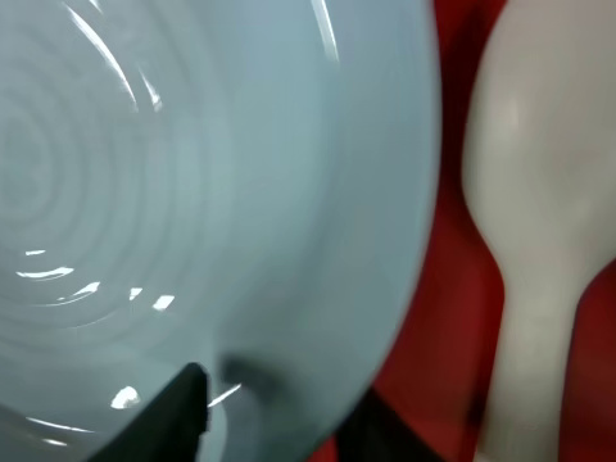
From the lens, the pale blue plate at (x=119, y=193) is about 0.089 m away.
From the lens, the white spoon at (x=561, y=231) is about 0.079 m away.
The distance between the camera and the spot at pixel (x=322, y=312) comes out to 0.088 m.
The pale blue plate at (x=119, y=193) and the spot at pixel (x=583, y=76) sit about 0.090 m from each other.
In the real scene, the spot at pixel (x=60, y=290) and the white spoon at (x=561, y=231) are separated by 0.111 m, point to point.
